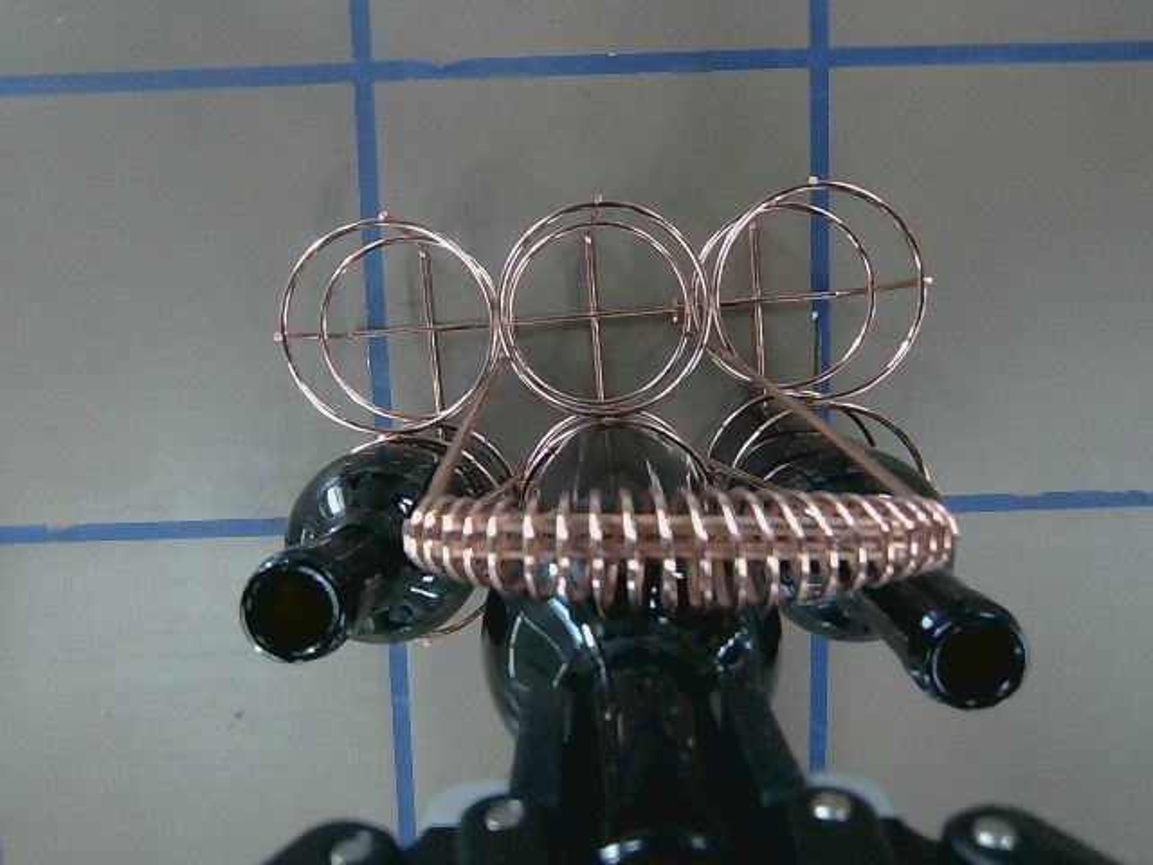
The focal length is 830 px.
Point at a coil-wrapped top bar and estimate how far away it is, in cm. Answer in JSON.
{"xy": [726, 548], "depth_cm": 13.8}
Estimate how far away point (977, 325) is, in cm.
45.1
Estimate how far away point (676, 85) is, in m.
0.433
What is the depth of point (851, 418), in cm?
45.1
